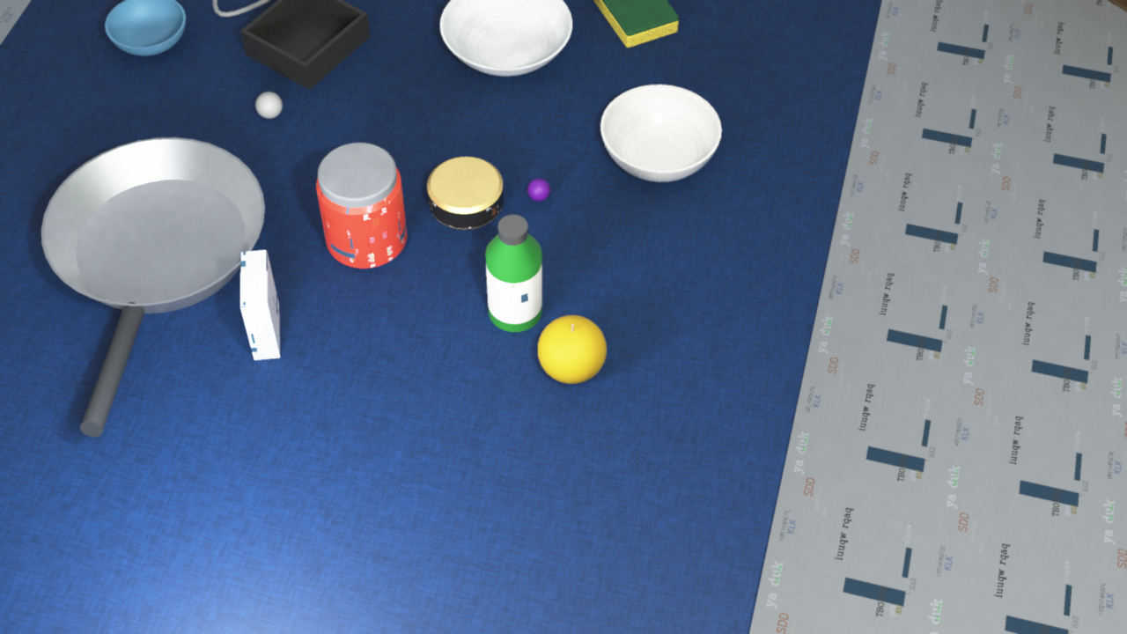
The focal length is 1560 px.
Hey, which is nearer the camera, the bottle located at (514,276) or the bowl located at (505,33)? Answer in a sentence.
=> It's the bottle.
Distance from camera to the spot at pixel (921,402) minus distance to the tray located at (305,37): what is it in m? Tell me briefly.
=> 0.64 meters more distance.
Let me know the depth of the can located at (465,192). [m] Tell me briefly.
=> Depth: 1.73 meters.
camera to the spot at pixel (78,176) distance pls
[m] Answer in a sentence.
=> I'd estimate 1.73 meters.
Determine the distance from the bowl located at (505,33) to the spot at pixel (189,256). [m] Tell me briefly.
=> Somewhere around 0.49 meters.
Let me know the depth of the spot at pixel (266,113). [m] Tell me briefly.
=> Roughly 1.83 meters.
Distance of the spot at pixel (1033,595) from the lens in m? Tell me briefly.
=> Around 2.36 meters.
